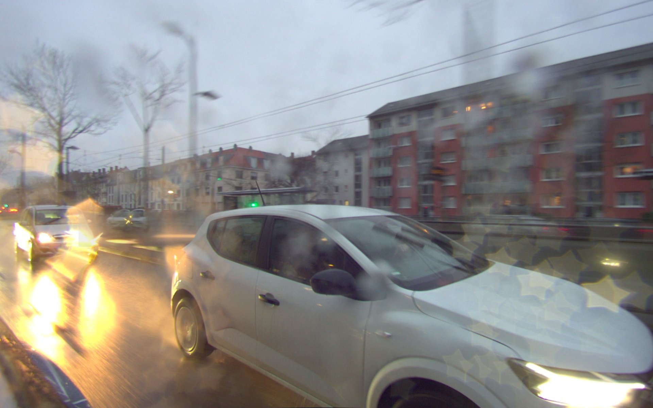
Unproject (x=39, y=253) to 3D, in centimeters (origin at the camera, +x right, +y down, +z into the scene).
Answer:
(-853, 150, 1025)

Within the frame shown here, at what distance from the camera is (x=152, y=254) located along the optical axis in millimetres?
9951

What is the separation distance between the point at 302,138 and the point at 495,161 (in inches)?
996

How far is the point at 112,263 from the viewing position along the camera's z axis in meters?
9.20

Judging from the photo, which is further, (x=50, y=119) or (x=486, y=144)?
(x=486, y=144)

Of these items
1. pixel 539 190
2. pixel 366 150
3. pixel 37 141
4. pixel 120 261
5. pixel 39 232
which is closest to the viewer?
pixel 120 261

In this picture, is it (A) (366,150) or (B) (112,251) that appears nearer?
(B) (112,251)

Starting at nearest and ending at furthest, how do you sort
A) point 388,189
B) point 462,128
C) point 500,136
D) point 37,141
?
point 37,141, point 500,136, point 462,128, point 388,189

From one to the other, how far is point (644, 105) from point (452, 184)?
17.4 meters

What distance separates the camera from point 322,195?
2380 inches

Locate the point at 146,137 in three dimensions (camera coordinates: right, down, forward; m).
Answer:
(-6.81, -2.49, 13.19)

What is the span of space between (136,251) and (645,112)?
39229mm

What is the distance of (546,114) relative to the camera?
13.8 meters

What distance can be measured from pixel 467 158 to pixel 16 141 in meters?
40.3

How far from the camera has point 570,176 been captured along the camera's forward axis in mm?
32337

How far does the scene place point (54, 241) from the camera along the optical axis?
10.4 m

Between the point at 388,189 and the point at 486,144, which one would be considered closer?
the point at 486,144

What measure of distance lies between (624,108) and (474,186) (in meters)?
14.0

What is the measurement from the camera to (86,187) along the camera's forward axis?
182ft

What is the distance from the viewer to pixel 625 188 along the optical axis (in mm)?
29711

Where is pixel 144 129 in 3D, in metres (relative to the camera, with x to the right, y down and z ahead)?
(-6.92, -2.78, 13.23)

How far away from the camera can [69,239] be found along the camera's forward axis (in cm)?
1067

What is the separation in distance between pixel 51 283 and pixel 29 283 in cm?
53
